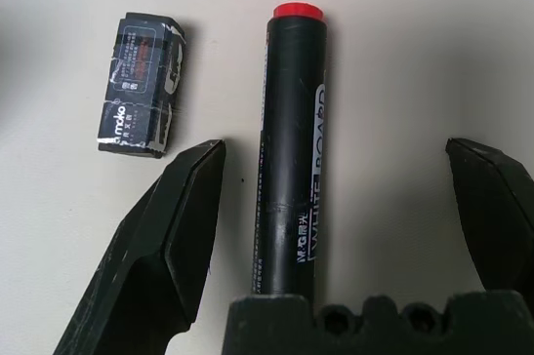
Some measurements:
approx. length of the small dark block at pixel column 142, row 87: 4.3 cm.
distance camera to the small dark block at pixel column 142, row 87: 11.5 cm.
direct distance the small dark block at pixel column 142, row 87–the marker at pixel column 291, row 151: 4.9 cm.
depth at the marker at pixel column 291, row 151: 11.0 cm.
